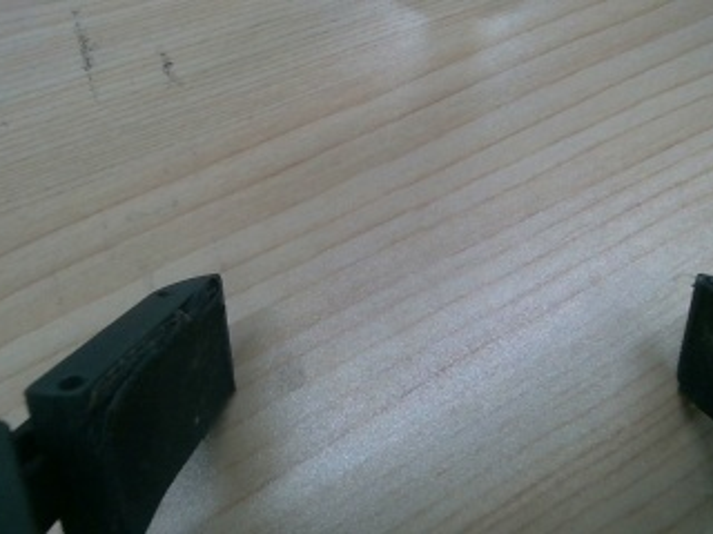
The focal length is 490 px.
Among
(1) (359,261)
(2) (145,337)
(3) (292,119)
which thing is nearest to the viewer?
(2) (145,337)

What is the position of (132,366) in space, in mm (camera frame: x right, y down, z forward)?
(-28, 13, 64)

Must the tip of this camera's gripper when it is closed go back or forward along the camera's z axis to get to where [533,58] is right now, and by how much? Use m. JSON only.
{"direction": "forward", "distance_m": 0.022}

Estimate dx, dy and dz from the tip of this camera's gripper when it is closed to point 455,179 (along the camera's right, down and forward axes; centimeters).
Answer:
(0.4, -2.9, 0.5)

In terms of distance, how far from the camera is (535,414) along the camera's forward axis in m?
0.090

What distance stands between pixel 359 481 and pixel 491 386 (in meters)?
0.031

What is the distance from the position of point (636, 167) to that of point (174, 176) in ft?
0.376

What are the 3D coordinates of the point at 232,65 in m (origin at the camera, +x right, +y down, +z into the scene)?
(-0.035, -0.058, 0.141)

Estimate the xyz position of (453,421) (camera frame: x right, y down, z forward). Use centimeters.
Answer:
(1.9, 3.0, 9.1)

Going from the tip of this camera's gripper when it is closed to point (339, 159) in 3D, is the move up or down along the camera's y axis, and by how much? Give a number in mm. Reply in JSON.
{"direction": "up", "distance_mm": 35}

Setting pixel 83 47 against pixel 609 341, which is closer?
pixel 609 341

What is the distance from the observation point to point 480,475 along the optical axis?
8.6 centimetres

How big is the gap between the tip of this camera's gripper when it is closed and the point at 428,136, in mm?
43

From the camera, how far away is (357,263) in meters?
0.109

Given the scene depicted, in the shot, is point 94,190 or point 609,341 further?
point 94,190

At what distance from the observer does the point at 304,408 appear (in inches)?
3.75

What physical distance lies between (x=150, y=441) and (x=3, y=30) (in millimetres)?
153

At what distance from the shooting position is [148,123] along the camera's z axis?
0.438 feet

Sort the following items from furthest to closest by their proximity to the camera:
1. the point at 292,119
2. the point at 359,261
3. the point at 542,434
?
1. the point at 292,119
2. the point at 359,261
3. the point at 542,434

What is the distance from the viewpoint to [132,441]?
63 millimetres

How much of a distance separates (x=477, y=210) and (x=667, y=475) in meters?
0.066

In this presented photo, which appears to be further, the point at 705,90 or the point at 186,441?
the point at 705,90

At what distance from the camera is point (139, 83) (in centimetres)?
14.1

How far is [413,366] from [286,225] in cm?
4.4

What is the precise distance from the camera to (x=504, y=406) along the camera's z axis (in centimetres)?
9.1

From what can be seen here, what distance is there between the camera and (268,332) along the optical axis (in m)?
0.103

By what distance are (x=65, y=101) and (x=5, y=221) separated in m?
0.039
